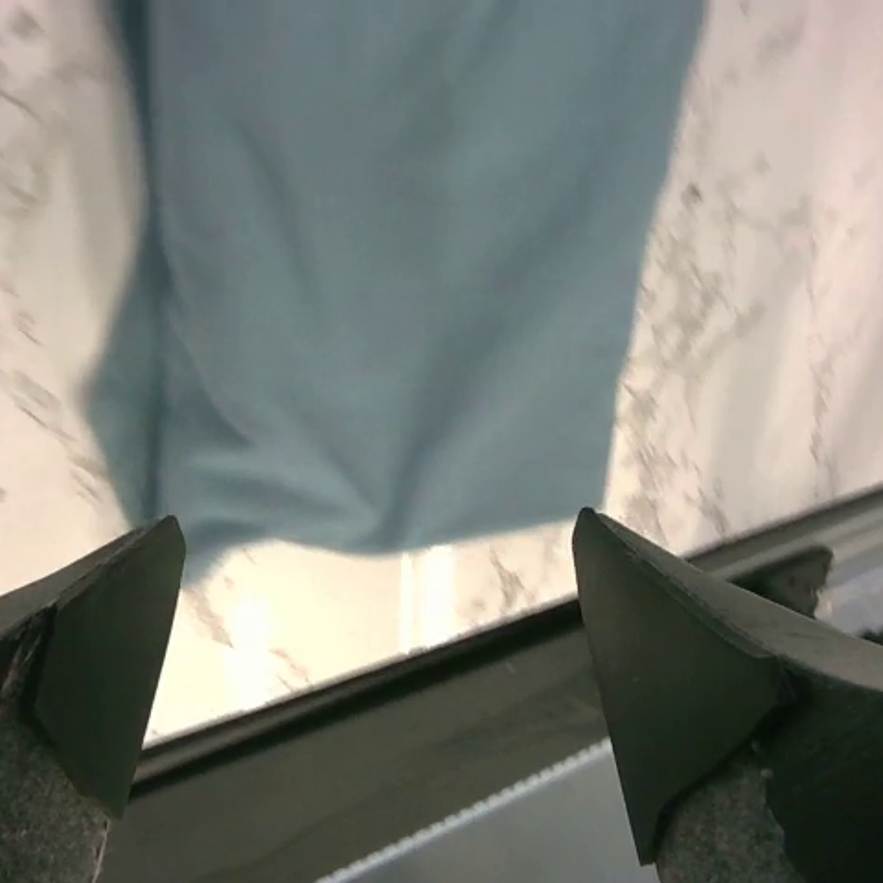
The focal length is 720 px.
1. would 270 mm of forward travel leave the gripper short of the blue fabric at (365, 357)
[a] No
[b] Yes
a
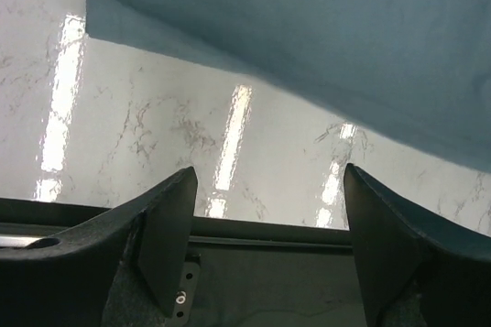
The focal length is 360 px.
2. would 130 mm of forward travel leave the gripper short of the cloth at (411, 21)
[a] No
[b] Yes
b
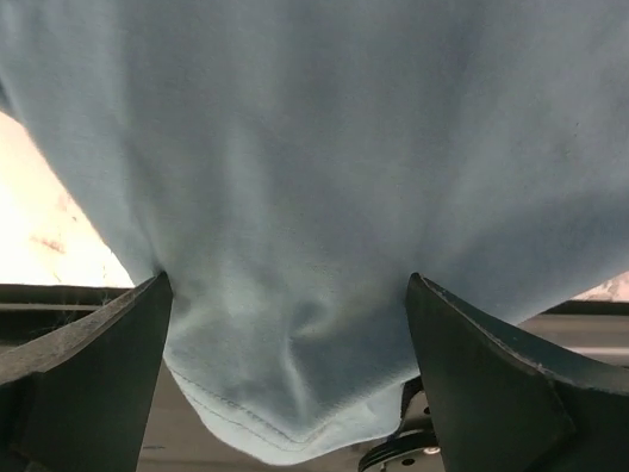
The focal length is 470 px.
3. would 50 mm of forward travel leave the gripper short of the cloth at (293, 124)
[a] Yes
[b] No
b
